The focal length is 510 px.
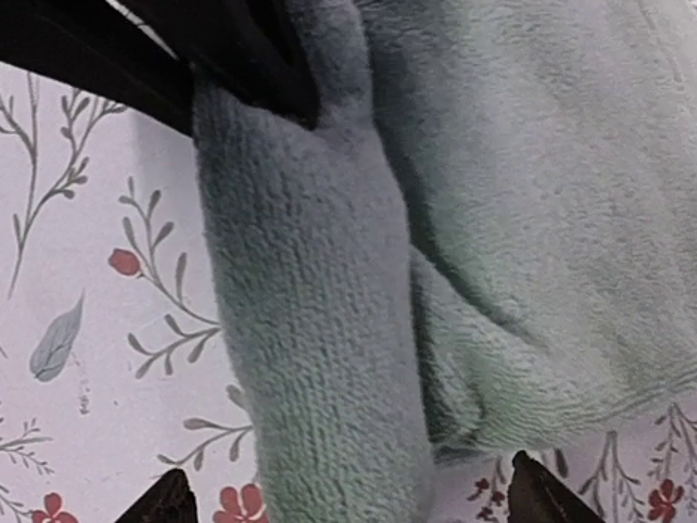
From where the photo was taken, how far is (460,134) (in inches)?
5.03

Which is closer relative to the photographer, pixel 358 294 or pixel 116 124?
pixel 358 294

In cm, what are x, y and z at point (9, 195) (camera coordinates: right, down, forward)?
(-11.1, -2.0, 14.0)

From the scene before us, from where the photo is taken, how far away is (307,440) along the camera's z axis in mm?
81

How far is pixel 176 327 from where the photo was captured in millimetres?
133

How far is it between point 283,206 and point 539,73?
0.088m

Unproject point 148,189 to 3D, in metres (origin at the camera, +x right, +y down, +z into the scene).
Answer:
(-0.058, -0.020, 0.138)

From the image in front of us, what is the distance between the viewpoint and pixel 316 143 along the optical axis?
9.8cm

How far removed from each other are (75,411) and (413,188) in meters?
0.115

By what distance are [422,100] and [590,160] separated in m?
0.050

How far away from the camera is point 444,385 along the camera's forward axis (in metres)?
0.110

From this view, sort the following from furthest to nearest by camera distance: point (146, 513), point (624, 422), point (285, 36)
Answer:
point (624, 422) → point (285, 36) → point (146, 513)

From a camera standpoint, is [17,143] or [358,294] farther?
[17,143]

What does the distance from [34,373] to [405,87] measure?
137 millimetres

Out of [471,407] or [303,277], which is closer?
[303,277]

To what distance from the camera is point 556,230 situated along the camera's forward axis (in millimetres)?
125

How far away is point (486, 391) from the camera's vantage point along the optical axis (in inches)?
4.39

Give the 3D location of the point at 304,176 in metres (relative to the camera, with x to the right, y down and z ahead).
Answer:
(-0.008, -0.016, 0.092)

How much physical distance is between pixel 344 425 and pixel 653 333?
0.300ft

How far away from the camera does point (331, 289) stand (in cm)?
8.7

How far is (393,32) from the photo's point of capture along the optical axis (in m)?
0.130

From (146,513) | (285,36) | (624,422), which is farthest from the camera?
(624,422)

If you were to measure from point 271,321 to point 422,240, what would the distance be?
0.052m
